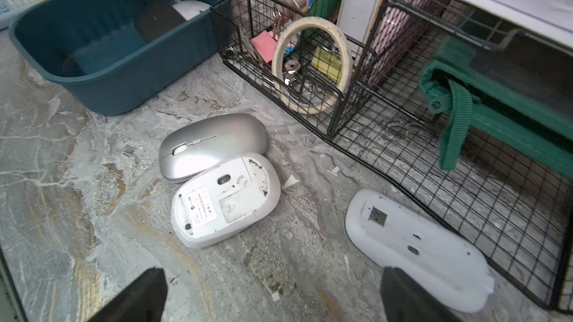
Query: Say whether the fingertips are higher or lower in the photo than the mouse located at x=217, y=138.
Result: lower
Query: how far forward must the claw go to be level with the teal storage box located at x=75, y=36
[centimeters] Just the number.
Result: 27.6
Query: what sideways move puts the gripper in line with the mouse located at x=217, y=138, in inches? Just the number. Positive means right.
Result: -2.5
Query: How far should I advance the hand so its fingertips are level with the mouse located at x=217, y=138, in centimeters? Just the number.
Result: 15.7
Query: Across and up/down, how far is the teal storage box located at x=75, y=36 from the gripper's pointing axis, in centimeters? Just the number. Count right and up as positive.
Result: (-26.9, 6.8)
